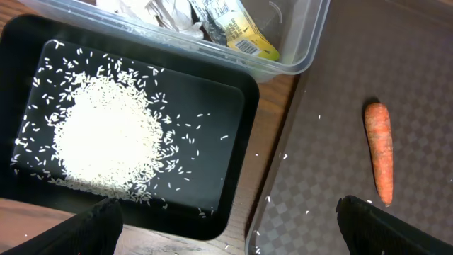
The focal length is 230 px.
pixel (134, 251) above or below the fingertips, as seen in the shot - below
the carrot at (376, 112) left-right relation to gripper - right
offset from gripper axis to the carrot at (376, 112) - 183mm right; 34mm down
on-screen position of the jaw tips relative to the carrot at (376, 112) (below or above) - below
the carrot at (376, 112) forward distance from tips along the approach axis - 190mm
